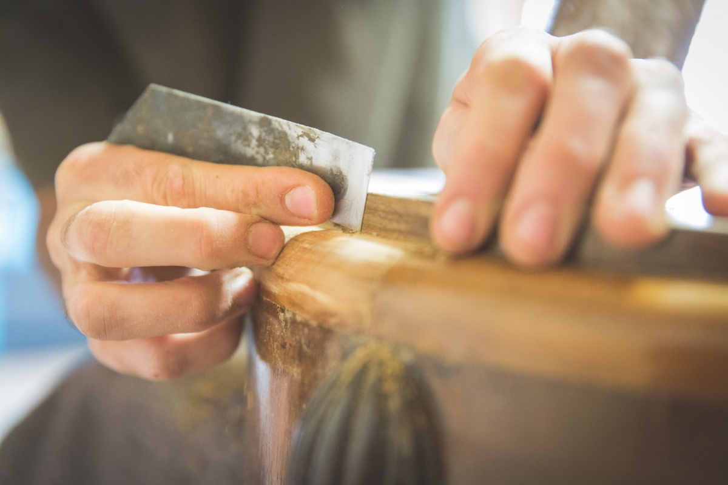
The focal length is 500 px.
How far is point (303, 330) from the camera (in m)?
0.112
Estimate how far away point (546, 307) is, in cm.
8.7
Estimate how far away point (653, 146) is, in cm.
9.8
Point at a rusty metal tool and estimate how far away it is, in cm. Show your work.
Pixel: (247, 143)
Edges: (128, 110), (369, 176)
Span in the image = sqrt((369 - 128)^2 + (176 - 110)^2) = 250 px
Actual span: about 7.0 cm
Depth = focal length * actual span / span in the image = 500 * 7.0 / 250 = 14.0 cm
